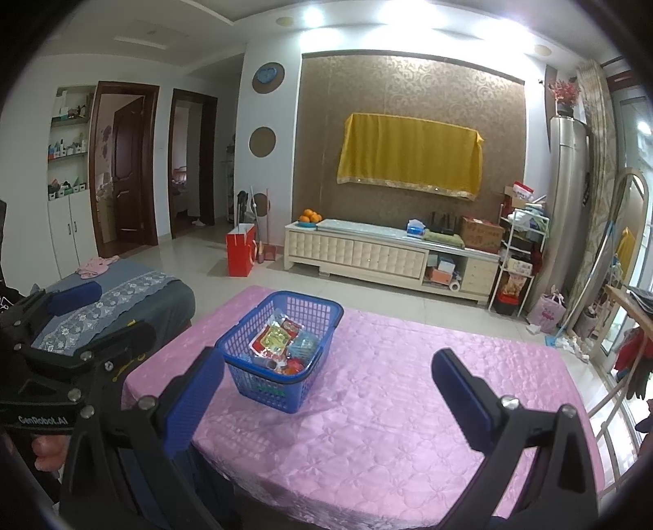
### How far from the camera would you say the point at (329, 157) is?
roughly 2.00 metres

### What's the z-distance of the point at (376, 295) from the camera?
roughly 1.79 metres

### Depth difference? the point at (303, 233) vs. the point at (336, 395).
roughly 1.48 metres

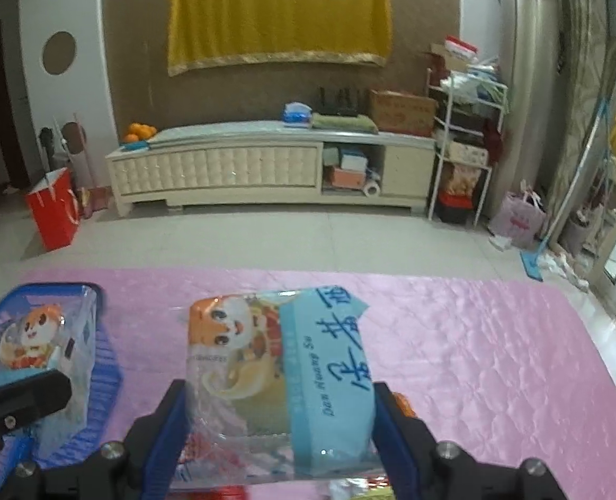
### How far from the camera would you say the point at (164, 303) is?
roughly 0.46 metres

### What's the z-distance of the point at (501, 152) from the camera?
roughly 1.44 metres

